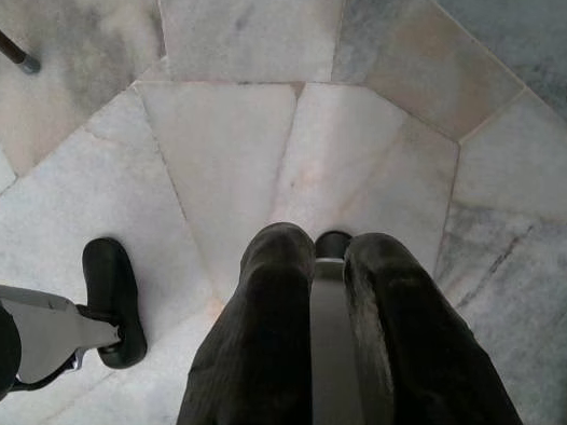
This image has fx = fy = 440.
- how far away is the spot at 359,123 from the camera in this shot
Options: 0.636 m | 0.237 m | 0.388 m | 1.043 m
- 0.636 m
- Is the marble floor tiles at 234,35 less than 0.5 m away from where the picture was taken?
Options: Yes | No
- No
